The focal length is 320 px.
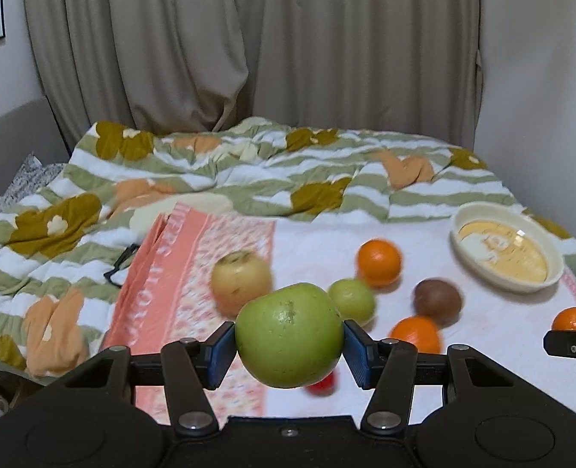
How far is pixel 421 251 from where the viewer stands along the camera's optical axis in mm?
427

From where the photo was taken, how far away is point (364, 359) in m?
0.107

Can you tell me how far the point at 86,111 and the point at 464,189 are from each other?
5.579ft

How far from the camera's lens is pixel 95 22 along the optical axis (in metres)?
1.026

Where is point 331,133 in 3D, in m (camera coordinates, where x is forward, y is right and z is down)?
(1.320, 0.184, -0.433)

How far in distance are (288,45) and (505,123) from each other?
100.1cm

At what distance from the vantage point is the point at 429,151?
115.5 centimetres

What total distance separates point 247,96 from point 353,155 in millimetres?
616

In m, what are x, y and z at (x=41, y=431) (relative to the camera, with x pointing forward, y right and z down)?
(0.043, -0.053, 0.041)

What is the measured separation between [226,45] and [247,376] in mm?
1289

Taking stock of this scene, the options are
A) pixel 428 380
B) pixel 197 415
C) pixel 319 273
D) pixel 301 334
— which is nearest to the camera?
pixel 197 415

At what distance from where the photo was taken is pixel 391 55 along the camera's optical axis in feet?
4.133

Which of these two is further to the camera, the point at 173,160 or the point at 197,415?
the point at 173,160

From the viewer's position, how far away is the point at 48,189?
873mm

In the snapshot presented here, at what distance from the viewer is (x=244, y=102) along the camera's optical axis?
4.591ft

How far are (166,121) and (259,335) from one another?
1.451m

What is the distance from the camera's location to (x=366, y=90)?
1.369 m

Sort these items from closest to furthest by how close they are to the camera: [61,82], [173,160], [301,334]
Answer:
[301,334]
[173,160]
[61,82]

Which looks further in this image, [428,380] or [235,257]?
[235,257]

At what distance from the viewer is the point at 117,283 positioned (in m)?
0.661

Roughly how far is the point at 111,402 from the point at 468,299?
0.398 m

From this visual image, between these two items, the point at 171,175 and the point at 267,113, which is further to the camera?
the point at 267,113

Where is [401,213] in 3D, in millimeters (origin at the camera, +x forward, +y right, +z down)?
(857, 317, -59)
